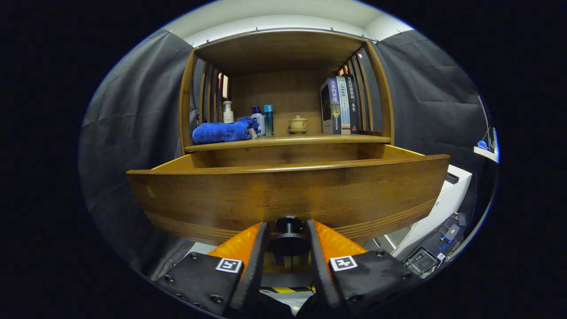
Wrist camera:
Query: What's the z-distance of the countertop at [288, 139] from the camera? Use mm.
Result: 311
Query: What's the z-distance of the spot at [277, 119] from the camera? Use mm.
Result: 635
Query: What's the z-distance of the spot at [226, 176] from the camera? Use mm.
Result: 126
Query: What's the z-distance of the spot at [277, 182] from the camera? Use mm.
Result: 128
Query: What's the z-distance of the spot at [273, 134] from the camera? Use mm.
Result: 654
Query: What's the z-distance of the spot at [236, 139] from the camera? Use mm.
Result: 349
